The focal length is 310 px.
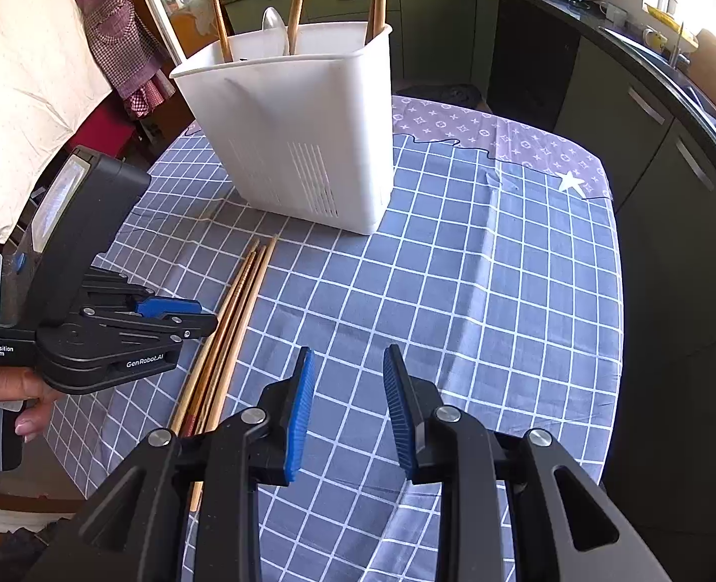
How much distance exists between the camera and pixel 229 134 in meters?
0.19

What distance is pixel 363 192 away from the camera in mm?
203

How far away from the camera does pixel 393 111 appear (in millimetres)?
335

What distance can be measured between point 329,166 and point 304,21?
159.7 cm

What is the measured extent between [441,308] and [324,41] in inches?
8.05

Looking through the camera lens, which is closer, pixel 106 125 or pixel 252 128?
pixel 252 128

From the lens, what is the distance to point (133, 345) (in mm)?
121

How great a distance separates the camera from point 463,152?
0.29 m

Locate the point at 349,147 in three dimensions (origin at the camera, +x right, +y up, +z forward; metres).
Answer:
(-0.004, 0.083, 0.166)

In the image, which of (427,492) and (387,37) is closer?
(387,37)

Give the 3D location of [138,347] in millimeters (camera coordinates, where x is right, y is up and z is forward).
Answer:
(-108, -29, 123)

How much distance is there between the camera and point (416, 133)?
1.018ft

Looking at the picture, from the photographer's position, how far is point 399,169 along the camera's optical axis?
28.7cm

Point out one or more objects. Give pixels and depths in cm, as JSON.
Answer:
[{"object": "chopsticks", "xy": [237, 303], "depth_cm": 23.9}, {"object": "purple patterned cloth", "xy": [489, 132], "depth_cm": 30.4}, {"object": "table", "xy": [498, 278], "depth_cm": 22.7}, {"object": "holder", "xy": [297, 127], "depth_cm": 16.3}, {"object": "spoon", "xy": [275, 21], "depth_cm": 14.3}]

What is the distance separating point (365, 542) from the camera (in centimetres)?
15.6

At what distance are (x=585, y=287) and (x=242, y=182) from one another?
31.2 cm

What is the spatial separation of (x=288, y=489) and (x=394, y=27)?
70.99 inches

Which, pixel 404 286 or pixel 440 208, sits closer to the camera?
pixel 404 286
